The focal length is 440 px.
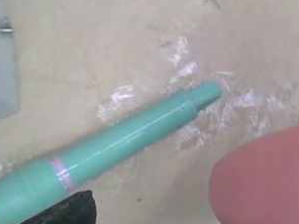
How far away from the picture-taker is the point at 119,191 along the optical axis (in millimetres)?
435

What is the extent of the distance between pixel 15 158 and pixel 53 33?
12.3 centimetres

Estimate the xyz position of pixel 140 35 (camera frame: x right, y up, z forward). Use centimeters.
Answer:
(-0.6, 7.7, 45.1)

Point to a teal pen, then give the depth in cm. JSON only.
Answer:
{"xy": [100, 151], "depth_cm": 40.3}

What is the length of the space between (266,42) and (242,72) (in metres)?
0.044

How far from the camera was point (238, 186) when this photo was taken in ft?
0.966

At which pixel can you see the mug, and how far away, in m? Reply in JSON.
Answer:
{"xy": [275, 193], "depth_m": 0.264}

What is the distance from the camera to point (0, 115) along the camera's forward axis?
1.383 feet

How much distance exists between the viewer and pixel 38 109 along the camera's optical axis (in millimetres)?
434

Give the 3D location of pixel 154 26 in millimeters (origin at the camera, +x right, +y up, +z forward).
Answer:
(7, 87, 453)

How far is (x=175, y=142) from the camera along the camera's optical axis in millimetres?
446

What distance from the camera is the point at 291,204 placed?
0.254m

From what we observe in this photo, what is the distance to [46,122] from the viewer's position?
17.06 inches

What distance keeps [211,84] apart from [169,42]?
0.206 ft

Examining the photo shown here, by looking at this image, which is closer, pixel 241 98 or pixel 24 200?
pixel 24 200

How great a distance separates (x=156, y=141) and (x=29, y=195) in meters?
0.121

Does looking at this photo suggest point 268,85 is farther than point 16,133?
Yes

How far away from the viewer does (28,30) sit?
43.9 centimetres

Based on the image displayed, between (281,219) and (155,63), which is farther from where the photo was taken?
(155,63)
